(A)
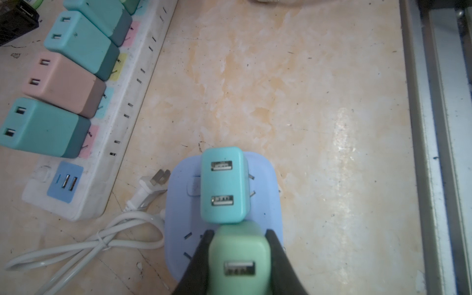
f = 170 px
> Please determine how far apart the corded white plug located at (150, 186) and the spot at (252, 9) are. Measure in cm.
The corded white plug located at (150, 186) and the spot at (252, 9) are 22.9 centimeters apart.
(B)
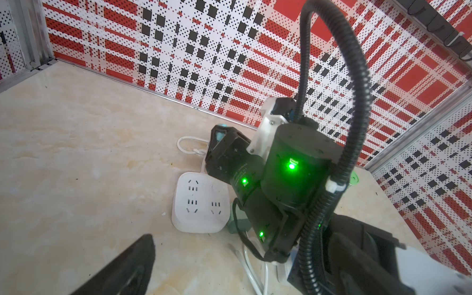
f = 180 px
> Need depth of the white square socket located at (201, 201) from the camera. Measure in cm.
The camera sees the white square socket located at (201, 201) at a depth of 32.0 centimeters.
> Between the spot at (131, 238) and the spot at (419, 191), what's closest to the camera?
Measured from the camera, the closer of the spot at (131, 238) and the spot at (419, 191) is the spot at (131, 238).
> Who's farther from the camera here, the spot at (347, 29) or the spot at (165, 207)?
In terms of distance to the camera, between the spot at (347, 29) and the spot at (165, 207) the larger belongs to the spot at (165, 207).
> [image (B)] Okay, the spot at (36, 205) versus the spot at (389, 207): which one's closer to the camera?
For the spot at (36, 205) versus the spot at (389, 207), closer to the camera is the spot at (36, 205).
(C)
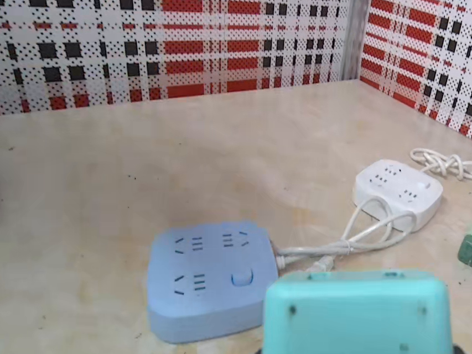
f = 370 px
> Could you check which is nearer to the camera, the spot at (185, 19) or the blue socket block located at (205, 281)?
The spot at (185, 19) and the blue socket block located at (205, 281) differ in depth, and the closer of them is the blue socket block located at (205, 281).
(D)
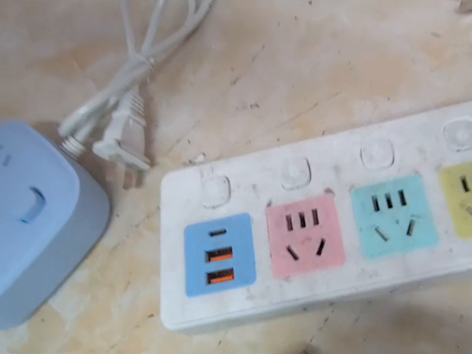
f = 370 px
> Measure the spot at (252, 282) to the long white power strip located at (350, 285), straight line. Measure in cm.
The Euclidean distance from the spot at (252, 282) to the long white power strip located at (350, 285) measures 4.4 centimeters.
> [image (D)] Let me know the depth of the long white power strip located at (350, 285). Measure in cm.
The camera sees the long white power strip located at (350, 285) at a depth of 15.2 centimeters.
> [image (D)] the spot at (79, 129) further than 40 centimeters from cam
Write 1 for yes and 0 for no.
0
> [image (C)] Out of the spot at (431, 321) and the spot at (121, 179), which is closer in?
In the comparison between the spot at (431, 321) and the spot at (121, 179), the closer to the camera is the spot at (431, 321).
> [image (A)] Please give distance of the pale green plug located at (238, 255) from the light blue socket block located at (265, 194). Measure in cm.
The segment joining the pale green plug located at (238, 255) and the light blue socket block located at (265, 194) has a length of 6.7 centimeters.
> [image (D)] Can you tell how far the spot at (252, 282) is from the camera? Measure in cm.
From the lens, the spot at (252, 282) is about 16.8 centimeters away.
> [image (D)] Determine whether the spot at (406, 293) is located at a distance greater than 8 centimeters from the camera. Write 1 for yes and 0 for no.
1
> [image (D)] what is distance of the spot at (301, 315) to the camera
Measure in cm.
From the look of it, the spot at (301, 315) is 18.3 centimeters from the camera.
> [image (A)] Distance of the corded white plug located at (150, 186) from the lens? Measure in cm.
Looking through the camera, the corded white plug located at (150, 186) is about 15.5 centimeters away.
